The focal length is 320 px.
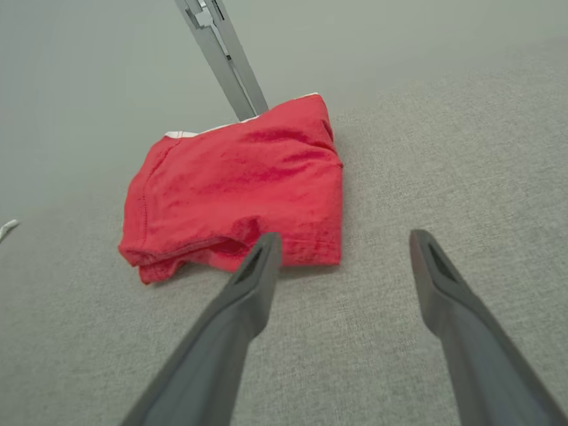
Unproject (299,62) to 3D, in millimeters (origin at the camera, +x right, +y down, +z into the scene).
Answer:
(33, -314, 678)

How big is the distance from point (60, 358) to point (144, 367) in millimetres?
78

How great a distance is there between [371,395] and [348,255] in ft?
0.271

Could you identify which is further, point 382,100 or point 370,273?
point 382,100

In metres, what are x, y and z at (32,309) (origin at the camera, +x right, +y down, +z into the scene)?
(-0.213, 0.082, 0.301)

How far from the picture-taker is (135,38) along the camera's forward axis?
671mm

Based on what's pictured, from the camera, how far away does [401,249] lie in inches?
7.60

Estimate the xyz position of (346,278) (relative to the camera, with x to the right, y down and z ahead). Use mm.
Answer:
(38, 40, 195)

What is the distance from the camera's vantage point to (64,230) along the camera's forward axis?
39.7 cm

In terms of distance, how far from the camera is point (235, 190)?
0.248 metres

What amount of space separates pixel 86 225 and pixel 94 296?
135 mm

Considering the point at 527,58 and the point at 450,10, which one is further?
the point at 450,10

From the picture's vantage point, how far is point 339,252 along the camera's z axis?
0.197m

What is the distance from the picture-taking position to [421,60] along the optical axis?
63.7cm

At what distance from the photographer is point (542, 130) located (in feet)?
0.729

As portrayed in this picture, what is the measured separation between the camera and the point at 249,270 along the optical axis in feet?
0.301

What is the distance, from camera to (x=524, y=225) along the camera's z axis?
0.172 meters

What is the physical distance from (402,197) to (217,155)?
0.145 metres

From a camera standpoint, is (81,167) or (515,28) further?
(81,167)

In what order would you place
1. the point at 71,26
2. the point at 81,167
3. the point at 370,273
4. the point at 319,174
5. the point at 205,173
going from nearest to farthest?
the point at 370,273 → the point at 319,174 → the point at 205,173 → the point at 71,26 → the point at 81,167

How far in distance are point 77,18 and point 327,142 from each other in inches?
25.89

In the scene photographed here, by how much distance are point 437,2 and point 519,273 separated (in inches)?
25.10

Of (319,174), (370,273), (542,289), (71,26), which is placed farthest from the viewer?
(71,26)
